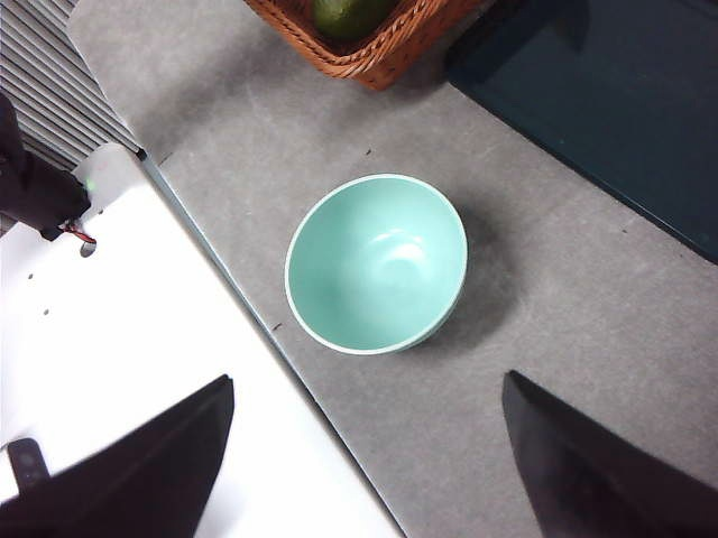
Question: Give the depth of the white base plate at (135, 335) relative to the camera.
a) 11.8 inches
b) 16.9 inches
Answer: b)

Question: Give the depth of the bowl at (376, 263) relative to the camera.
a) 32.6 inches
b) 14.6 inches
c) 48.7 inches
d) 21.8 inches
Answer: b)

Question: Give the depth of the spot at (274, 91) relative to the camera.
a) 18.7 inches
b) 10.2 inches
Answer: a)

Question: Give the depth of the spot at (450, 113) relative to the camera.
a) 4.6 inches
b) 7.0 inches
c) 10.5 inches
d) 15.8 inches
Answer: d)

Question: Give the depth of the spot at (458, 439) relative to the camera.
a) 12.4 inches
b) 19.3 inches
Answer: a)

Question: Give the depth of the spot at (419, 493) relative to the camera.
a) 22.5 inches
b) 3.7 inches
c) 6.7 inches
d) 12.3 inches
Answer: d)

